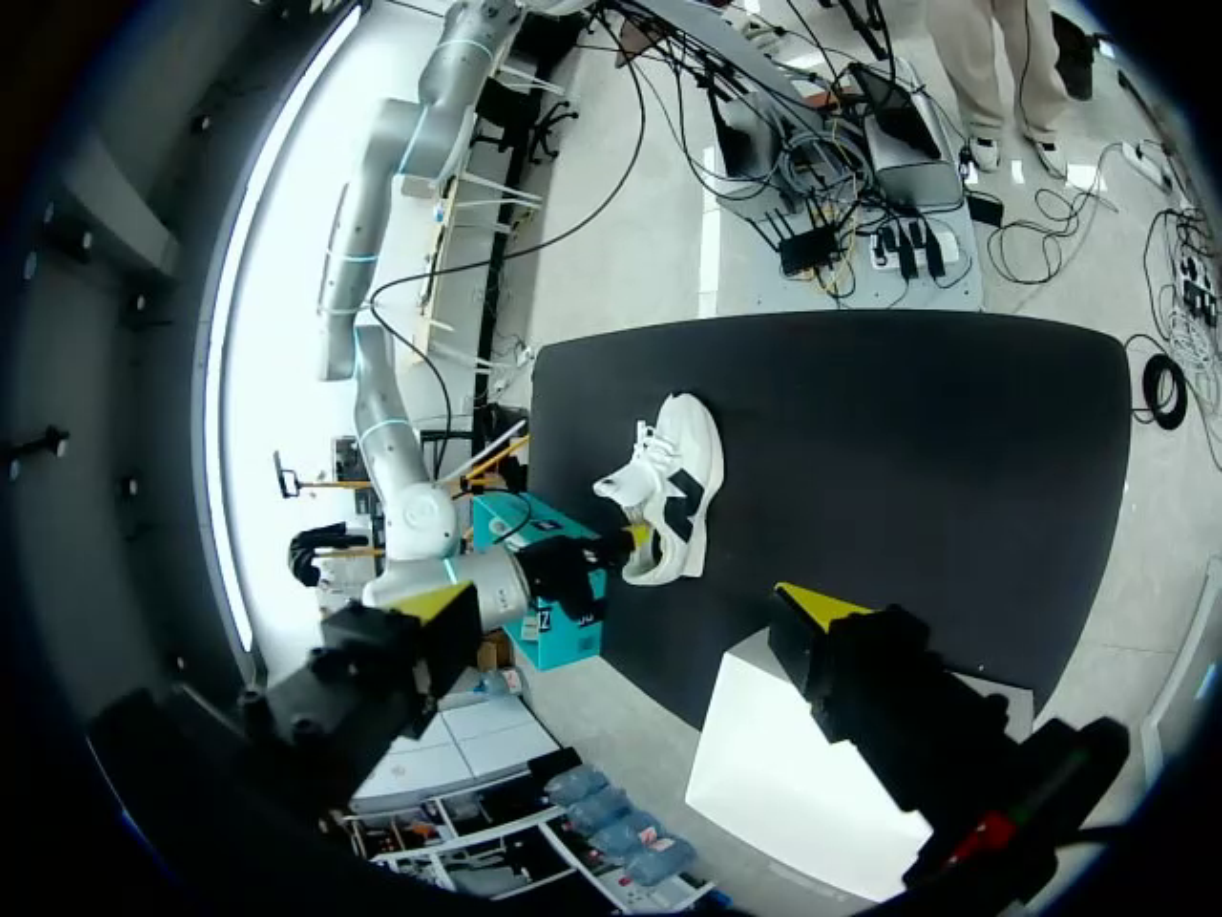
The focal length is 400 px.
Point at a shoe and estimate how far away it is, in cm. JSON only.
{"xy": [673, 476], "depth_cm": 55.5}
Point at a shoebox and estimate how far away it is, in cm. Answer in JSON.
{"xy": [548, 639], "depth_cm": 73.4}
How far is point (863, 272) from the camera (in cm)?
91.3
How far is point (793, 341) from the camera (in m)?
0.479
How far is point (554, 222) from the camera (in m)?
2.620
